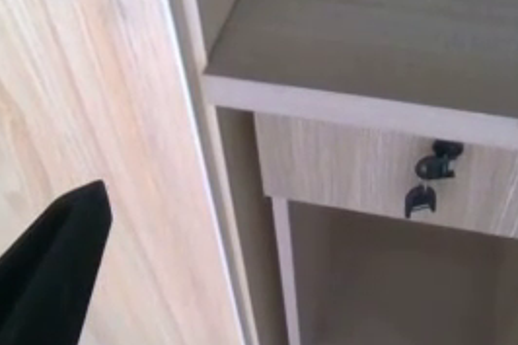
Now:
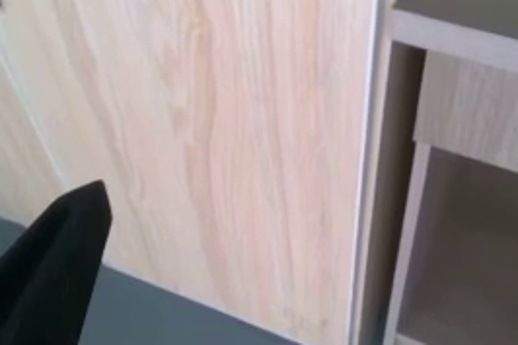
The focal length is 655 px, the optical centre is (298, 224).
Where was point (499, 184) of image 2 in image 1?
hidden
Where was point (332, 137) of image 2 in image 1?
[179, 204]
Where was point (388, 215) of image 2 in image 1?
[265, 263]
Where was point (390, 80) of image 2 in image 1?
[225, 144]
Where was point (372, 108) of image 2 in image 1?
[213, 171]
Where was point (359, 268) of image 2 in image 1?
[245, 321]
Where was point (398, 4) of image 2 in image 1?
[209, 69]
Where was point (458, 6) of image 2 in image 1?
[273, 63]
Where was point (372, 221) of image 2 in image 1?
[247, 275]
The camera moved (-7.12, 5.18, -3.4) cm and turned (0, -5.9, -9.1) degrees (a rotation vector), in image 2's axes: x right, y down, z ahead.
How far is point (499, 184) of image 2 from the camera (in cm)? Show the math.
Same point in image 1: hidden, so can't triangulate
Depth by eye ≈ 109.2 cm
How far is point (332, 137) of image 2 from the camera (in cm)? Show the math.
Same point in image 1: (179, 204)
Lens distortion: small
Without the rotation = (179, 204) rotated by (0, 5.9, 9.1) degrees = (252, 191)
Parallax in x = 252 - 332 = -80 px
Pixels from centre = 252 - 298 = -46 px
Depth = (focal length * move right - pixels from centre * move ahead) / parallax = (655 * (-7.12) - (-46) * (-3.4)) / (-80) = (-4663.6 - 156.4) / (-80) = -4820 / (-80) = 60.2 cm
